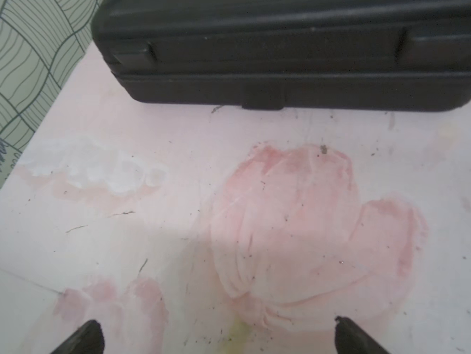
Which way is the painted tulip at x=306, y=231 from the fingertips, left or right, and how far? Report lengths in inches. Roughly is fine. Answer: 2 inches to the right
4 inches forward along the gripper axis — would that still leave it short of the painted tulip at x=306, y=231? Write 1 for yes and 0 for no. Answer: 0
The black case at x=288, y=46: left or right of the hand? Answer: right
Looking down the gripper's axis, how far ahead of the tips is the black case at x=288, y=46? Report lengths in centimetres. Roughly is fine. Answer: 8 centimetres
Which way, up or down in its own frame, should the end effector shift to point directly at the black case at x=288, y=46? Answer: up
